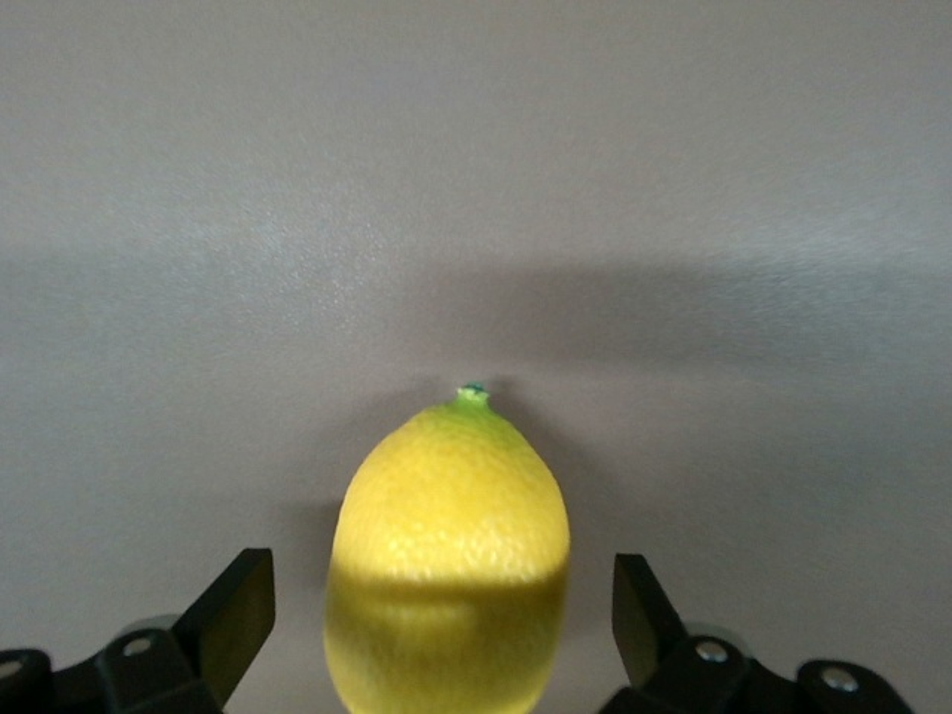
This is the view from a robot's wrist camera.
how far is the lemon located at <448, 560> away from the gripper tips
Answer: 1.6 inches
